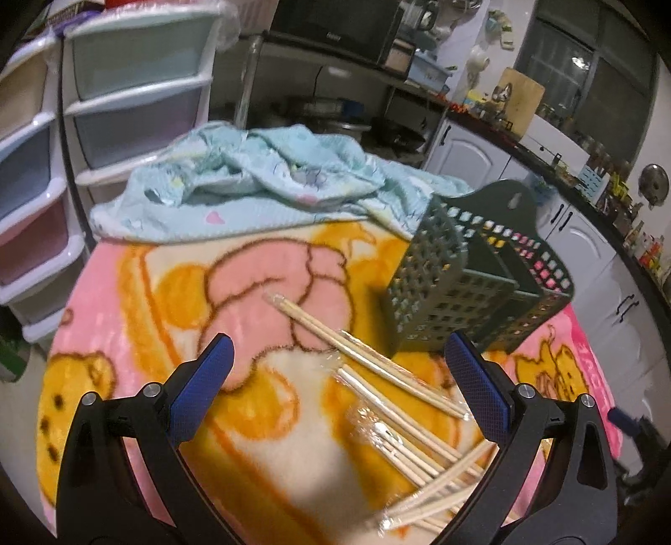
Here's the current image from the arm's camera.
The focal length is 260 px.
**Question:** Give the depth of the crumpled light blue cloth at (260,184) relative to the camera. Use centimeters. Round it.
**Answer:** 31 cm

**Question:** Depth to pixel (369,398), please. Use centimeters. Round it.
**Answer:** 18 cm

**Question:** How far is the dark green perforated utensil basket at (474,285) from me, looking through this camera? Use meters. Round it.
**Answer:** 0.16 m

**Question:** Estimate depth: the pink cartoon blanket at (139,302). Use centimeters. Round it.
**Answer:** 18 cm

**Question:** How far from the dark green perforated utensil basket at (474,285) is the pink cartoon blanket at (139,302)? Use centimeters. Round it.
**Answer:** 27 cm

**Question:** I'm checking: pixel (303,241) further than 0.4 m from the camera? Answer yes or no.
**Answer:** no

